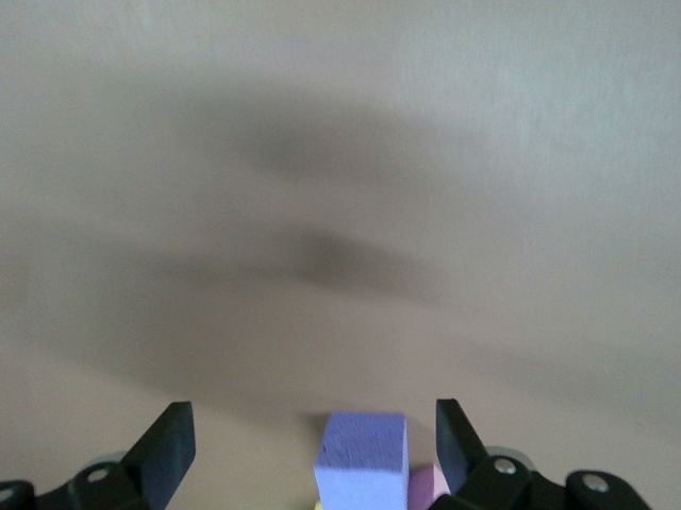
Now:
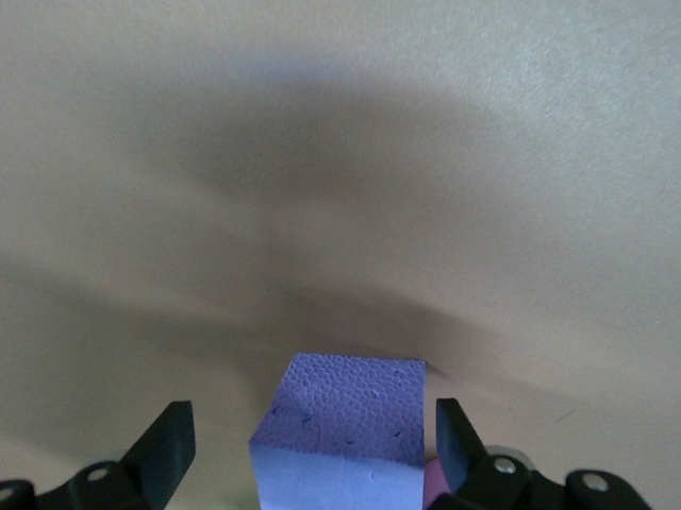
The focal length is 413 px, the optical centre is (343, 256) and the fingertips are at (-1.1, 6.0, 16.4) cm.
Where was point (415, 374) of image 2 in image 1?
[400, 424]
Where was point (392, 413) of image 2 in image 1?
[387, 446]
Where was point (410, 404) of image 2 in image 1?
[397, 440]
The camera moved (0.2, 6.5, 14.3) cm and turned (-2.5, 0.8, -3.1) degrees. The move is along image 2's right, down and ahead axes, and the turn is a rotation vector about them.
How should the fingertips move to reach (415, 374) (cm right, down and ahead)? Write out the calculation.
In image 1: (400, 424)
Lens distortion: small
Corrected for the turn = (400, 424) rotated by (2.5, -0.8, 3.1) degrees = (385, 406)
Disparity in y = 406 - 374 = 32 px
Pixels from centre = 406 - 256 = 150 px
Depth = (focal length * move down - pixels from centre * move ahead) / disparity = (413 * 6.5 - 150 * 14.3) / 32 = (2684.5 - 2145) / 32 = 539.5 / 32 = 16.9 cm
Right of the camera = (x - centre x) * depth / focal length = (415 - 343) * 16.9 / 413 = 2.9 cm
Down from the camera = (y - centre y) * depth / focal length = (374 - 256) * 16.9 / 413 = 4.8 cm
Offset = (right, down, depth) - fingertips = (2.9, 4.8, 16.9) - (-1.1, 6.0, 16.4) = (4.0, -1.2, 0.5) cm
Would closing now pinch that exact spot? maybe
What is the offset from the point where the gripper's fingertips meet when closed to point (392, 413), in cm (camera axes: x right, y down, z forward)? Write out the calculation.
In image 1: (387, 446)
Lens distortion: small
Corrected for the turn = (387, 446) rotated by (2.5, -0.8, 3.1) degrees = (371, 426)
Disparity in x = 371 - 392 = -21 px
Pixels from centre = 371 - 343 = 28 px
Depth = (focal length * move right - pixels from centre * move ahead) / disparity = (413 * 0.2 - 28 * 14.3) / (-21) = (82.6 - 400.4) / (-21) = -317.8 / (-21) = 15.1 cm
Right of the camera = (x - centre x) * depth / focal length = (392 - 343) * 15.1 / 413 = 1.8 cm
Down from the camera = (y - centre y) * depth / focal length = (413 - 256) * 15.1 / 413 = 5.7 cm
Offset = (right, down, depth) - fingertips = (1.8, 5.7, 15.1) - (-1.1, 6.0, 16.4) = (2.9, -0.3, -1.3) cm
Would closing now pinch that exact spot? maybe
